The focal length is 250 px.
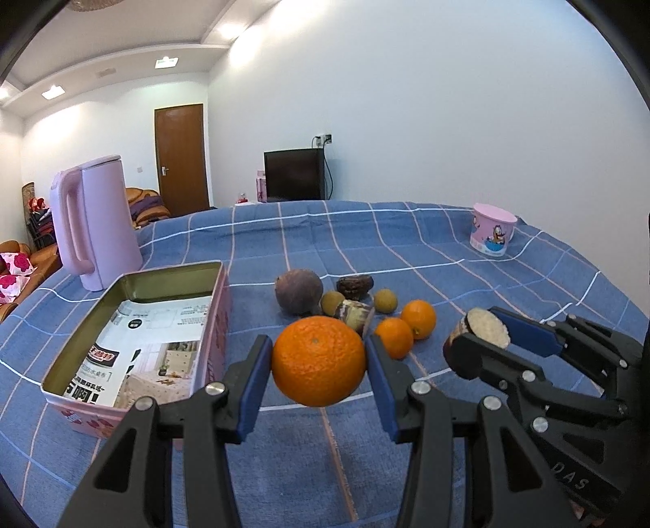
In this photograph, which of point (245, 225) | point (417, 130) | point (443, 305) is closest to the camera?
point (443, 305)

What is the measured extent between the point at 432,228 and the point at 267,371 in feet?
1.544

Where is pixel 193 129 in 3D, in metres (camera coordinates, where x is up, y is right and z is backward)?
(2.510, -2.105, -3.269)

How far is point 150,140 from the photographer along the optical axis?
9.343 ft

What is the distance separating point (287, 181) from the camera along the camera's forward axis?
1.889 m

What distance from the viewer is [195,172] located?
3617 millimetres

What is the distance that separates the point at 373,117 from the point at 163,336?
1543mm

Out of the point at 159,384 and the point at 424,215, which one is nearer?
the point at 159,384

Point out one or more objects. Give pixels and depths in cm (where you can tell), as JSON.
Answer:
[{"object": "large orange", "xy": [319, 362], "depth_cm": 10.1}, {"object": "open pink tin", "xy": [222, 309]}, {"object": "blue checked tablecloth", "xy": [406, 252], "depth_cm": 40.6}]

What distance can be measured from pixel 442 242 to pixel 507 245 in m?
0.150

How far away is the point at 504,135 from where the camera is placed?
73.8 centimetres

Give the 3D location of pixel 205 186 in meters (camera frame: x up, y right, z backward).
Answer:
(1.598, -1.976, -3.836)

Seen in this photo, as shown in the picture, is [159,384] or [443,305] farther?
[443,305]

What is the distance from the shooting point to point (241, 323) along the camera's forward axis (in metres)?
0.242

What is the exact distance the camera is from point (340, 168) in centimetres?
161.6

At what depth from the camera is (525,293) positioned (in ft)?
0.908

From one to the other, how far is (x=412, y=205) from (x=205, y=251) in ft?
1.389

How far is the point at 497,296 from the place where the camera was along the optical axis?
0.267 meters
